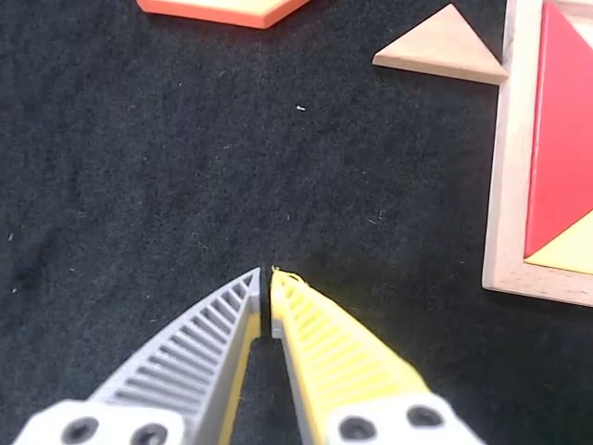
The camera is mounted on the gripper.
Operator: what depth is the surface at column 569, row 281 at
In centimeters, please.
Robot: 14.5 centimeters
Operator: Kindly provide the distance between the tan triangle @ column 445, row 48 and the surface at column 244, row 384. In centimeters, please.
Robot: 14.1 centimeters
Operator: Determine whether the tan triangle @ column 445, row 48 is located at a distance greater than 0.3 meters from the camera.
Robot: no
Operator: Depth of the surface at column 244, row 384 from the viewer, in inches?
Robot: 5.7 inches
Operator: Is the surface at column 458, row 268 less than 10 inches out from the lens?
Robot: yes
